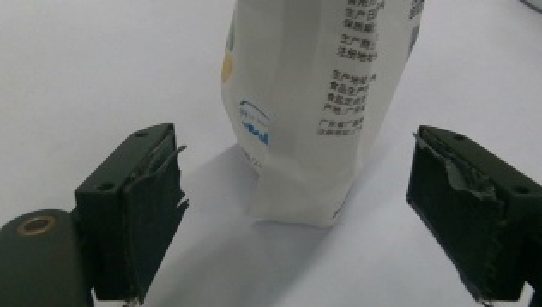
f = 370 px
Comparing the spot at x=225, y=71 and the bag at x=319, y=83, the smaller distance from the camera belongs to the bag at x=319, y=83.
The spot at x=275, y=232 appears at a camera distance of 14 centimetres.
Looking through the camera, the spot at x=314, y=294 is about 12 centimetres away.
